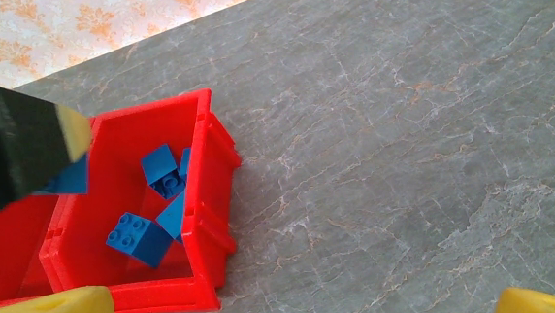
**Question:** What does the blue brick @ column 137, row 236 measure across?
**Answer:** about 3.2 cm

**Question:** I want to know how far the blue brick @ column 137, row 236 is from the red tray @ column 63, row 229.
**Answer:** about 5.4 cm

**Question:** Guess how far the blue brick @ column 137, row 236 is from the lens.
**Answer:** about 31.9 cm

